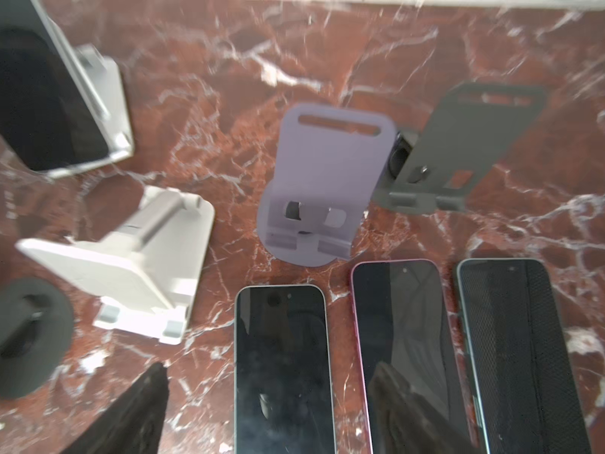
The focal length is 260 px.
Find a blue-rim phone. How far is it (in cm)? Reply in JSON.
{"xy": [284, 377], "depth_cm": 19.2}
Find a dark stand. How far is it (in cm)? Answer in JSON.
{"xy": [27, 330], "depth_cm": 20.5}
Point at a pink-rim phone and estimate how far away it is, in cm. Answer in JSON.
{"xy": [404, 334], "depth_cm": 19.6}
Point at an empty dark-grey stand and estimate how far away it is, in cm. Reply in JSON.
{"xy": [464, 145], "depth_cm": 16.4}
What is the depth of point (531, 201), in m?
0.229
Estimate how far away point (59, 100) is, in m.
0.190
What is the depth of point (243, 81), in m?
0.266
